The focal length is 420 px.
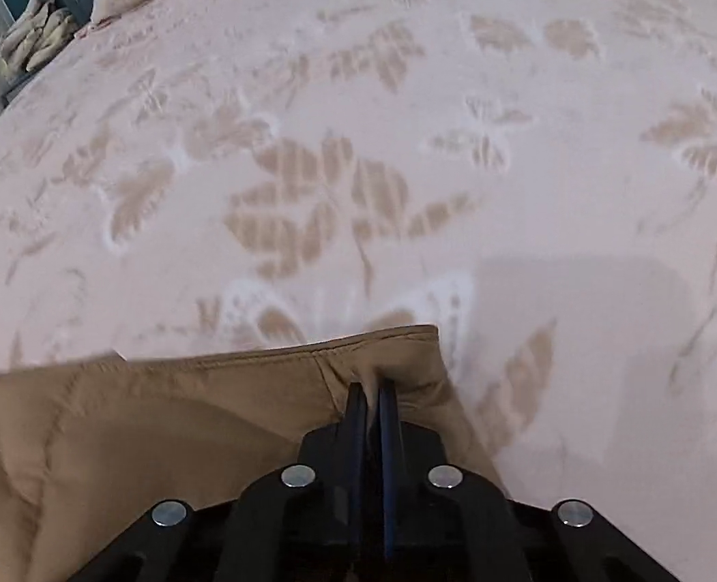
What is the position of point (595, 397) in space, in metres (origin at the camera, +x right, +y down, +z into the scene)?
(0.079, 0.036, 0.122)

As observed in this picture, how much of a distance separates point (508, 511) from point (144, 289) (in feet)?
0.658

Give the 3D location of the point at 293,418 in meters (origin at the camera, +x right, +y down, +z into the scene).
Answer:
(-0.023, 0.045, 0.142)

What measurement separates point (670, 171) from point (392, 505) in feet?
0.684

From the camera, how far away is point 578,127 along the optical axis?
19.7 centimetres

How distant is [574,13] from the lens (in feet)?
0.951

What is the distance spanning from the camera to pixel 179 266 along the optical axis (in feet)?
0.672

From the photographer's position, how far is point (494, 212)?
0.579 feet

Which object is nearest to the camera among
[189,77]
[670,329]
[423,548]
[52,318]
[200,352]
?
[423,548]

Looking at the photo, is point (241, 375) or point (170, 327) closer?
point (241, 375)

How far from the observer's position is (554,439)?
0.119 meters

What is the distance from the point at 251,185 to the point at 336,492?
18.9 cm

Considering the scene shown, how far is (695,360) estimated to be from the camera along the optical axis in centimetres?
11.7

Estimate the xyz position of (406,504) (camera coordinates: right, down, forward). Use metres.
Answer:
(0.009, 0.041, 0.072)

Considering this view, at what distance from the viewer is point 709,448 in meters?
0.098

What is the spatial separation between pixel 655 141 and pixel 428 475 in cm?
21.9

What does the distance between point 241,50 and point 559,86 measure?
310 mm

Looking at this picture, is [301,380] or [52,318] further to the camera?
[52,318]

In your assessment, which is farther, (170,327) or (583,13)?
(583,13)

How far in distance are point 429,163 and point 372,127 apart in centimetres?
5.1

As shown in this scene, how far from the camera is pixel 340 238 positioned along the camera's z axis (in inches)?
7.39

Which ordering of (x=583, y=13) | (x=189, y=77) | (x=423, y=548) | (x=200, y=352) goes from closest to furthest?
(x=423, y=548)
(x=200, y=352)
(x=583, y=13)
(x=189, y=77)

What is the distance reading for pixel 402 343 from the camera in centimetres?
14.1
